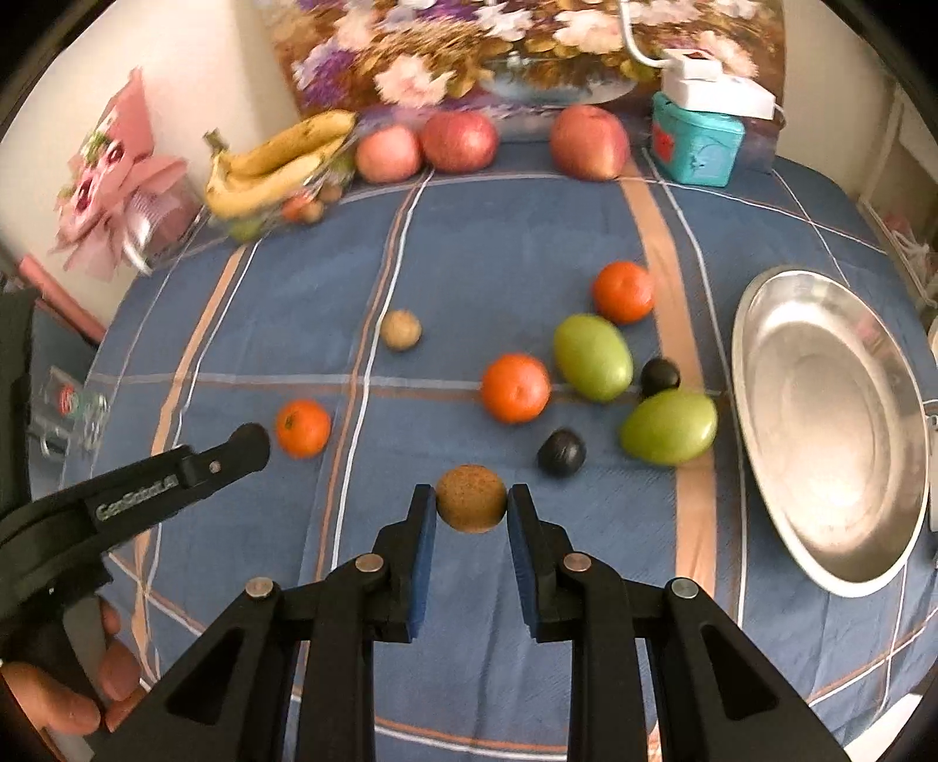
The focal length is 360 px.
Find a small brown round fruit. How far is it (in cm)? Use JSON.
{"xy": [470, 493], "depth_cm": 11.9}
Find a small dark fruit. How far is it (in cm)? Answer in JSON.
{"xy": [561, 456], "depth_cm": 17.5}
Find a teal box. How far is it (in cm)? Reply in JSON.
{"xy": [695, 144], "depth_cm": 21.8}
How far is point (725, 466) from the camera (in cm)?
16.8
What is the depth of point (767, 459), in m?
0.16
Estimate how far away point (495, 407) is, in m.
0.19
